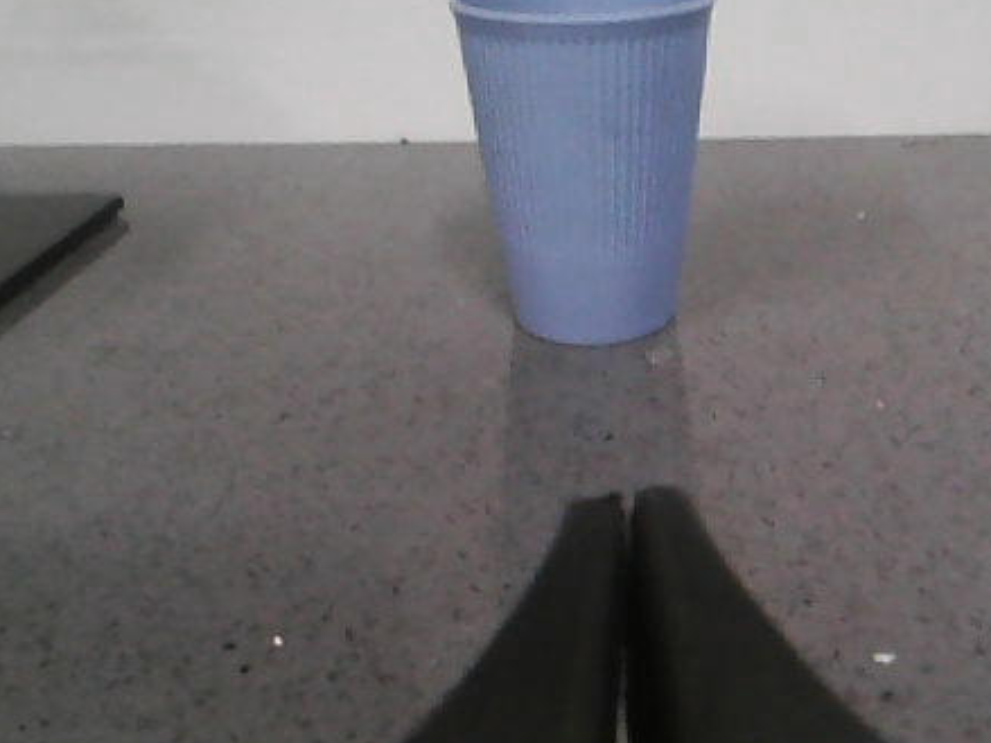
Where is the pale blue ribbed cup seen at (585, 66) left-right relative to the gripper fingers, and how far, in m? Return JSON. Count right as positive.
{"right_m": -0.012}
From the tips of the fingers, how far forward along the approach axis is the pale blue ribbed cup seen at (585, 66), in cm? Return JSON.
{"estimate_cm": 20.8}
